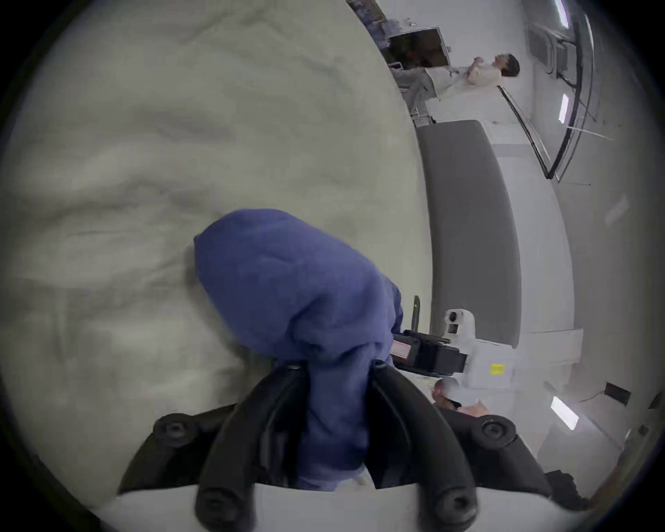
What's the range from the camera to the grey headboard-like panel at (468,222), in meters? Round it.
Maybe 0.87 m.
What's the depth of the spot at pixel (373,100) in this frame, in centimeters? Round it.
Somewhere near 32 cm.
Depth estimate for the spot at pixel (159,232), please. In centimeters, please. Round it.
Its depth is about 6 cm.
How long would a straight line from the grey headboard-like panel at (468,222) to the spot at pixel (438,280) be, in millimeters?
It comes to 355 mm.
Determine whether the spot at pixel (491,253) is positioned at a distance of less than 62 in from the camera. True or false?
true
